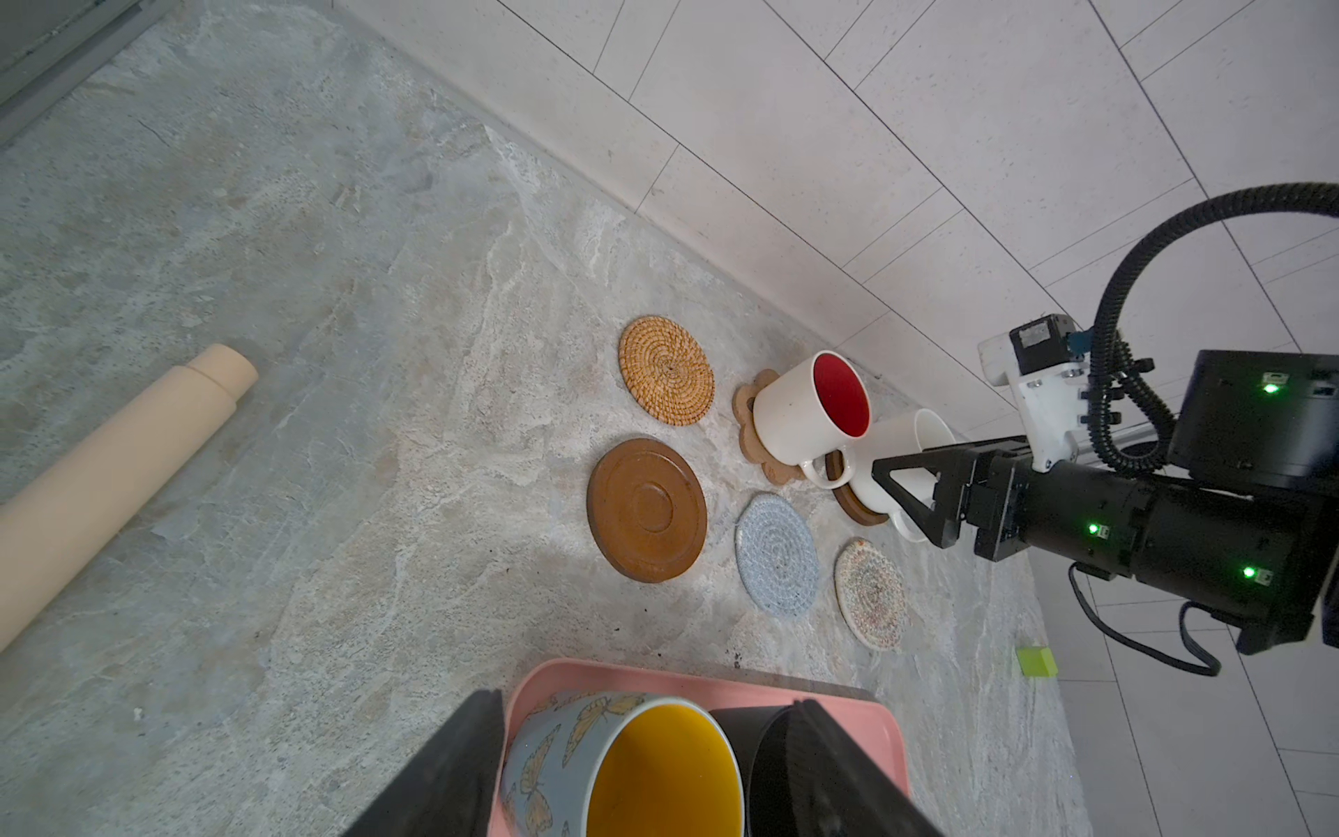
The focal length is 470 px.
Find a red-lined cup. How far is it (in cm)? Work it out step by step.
Location: (811, 411)
Edges: (773, 456), (867, 393)
Span in pixels = sqrt((867 - 773)^2 + (456 - 393)^2) = 113 px
Actual span ≈ 10.8 cm
Depth = focal length * actual span / span in pixels = 470 * 10.8 / 113 = 44.9 cm
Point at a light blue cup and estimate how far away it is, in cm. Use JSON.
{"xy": [667, 789], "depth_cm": 25.9}
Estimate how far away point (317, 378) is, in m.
0.293
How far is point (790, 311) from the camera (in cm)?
63.0
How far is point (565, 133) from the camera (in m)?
0.476
